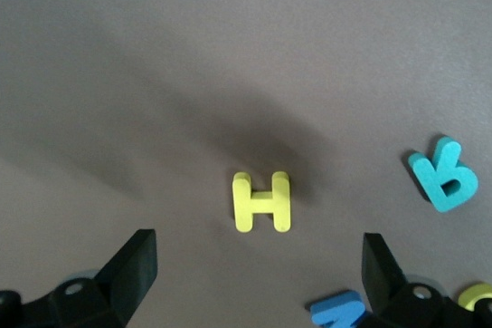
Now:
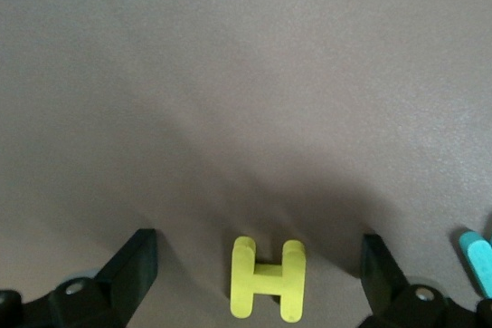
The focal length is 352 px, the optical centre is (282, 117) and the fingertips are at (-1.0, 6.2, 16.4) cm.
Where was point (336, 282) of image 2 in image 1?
[316, 199]
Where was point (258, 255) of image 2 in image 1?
[253, 184]
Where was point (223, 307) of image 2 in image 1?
[230, 224]
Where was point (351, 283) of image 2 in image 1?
[328, 198]
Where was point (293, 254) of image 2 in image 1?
[280, 181]
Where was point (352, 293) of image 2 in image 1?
[330, 207]
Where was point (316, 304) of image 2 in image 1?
[302, 217]
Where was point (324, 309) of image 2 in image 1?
[308, 220]
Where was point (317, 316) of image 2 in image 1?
[303, 226]
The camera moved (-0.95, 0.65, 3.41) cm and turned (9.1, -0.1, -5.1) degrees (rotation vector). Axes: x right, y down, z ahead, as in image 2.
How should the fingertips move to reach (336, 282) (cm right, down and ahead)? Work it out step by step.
Match in image 1: (316, 199)
Lens distortion: small
Corrected for the turn = (316, 199) rotated by (-9.1, 0.1, 5.1) degrees = (308, 264)
Shift in x = 308 − 336 = -28 px
Pixels from centre = 308 − 282 = 26 px
Depth = (focal length × move right − pixels from centre × move ahead) ÷ shift = (352 × (-0.95) − 26 × 3.41) ÷ (-28) = (-334.4 − 88.66) ÷ (-28) = -423.06 ÷ (-28) = 15.1 cm
Right of the camera = (x − centre x) × depth ÷ focal length = (336 − 282) × 15.1 ÷ 352 = 2.3 cm
Down from the camera = (y − centre y) × depth ÷ focal length = (282 − 117) × 15.1 ÷ 352 = 7.1 cm
From the fingertips = (right, down, depth) − fingertips = (2.3, 7.1, 15.1) − (-1.0, 6.2, 16.4) = (3.3, 0.9, -1.3) cm
Between the fingers? maybe
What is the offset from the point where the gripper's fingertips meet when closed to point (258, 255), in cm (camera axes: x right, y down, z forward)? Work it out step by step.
Match in image 1: (253, 184)
Lens distortion: small
Corrected for the turn = (253, 184) rotated by (-9.1, 0.1, 5.1) degrees = (244, 241)
Shift in x = 244 − 258 = -14 px
Pixels from centre = 244 − 282 = -38 px
Depth = (focal length × move right − pixels from centre × move ahead) ÷ shift = (352 × (-0.95) − (-38) × 3.41) ÷ (-14) = (-334.4 − (-129.58)) ÷ (-14) = -204.82 ÷ (-14) = 14.6 cm
Right of the camera = (x − centre x) × depth ÷ focal length = (258 − 282) × 14.6 ÷ 352 = -1.0 cm
Down from the camera = (y − centre y) × depth ÷ focal length = (255 − 117) × 14.6 ÷ 352 = 5.7 cm
From the fingertips = (right, down, depth) − fingertips = (-1.0, 5.7, 14.6) − (-1.0, 6.2, 16.4) = (0.0, -0.5, -1.8) cm
Between the fingers? yes
